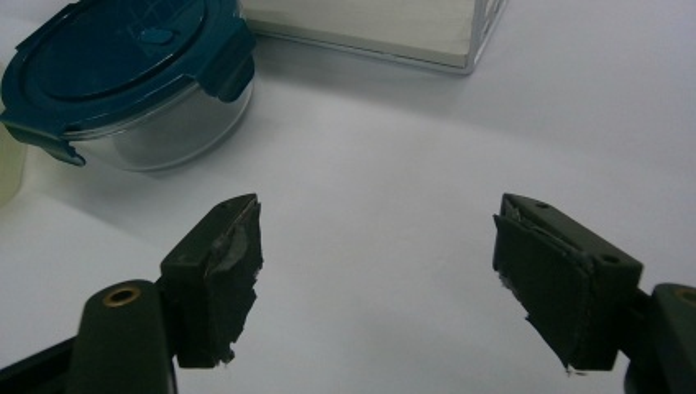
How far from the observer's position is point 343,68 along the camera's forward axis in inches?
10.60

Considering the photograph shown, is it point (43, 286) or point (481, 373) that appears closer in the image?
point (481, 373)

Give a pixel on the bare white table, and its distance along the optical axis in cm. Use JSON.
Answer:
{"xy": [394, 148], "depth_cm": 22.3}

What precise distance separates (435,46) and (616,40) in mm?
121

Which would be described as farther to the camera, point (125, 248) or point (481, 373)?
point (125, 248)

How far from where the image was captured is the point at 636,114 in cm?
20.6

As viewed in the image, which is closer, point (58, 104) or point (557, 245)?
point (557, 245)

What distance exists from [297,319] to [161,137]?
0.476 ft

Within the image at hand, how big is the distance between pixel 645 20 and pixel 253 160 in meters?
0.28

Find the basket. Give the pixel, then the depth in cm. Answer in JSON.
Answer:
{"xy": [483, 25], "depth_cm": 23.5}

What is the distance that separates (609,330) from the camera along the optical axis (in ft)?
0.22

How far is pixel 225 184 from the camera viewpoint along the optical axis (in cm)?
23.0

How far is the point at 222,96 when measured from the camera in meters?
0.20

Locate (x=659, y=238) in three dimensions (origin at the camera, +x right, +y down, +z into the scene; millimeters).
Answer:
(149, 20, 169)

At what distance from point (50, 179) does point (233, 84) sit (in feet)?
0.56

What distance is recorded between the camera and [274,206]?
21.5 centimetres

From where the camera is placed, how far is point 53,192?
25.2 centimetres

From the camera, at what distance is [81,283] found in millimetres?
209

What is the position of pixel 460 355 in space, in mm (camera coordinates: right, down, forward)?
(50, 71, 158)
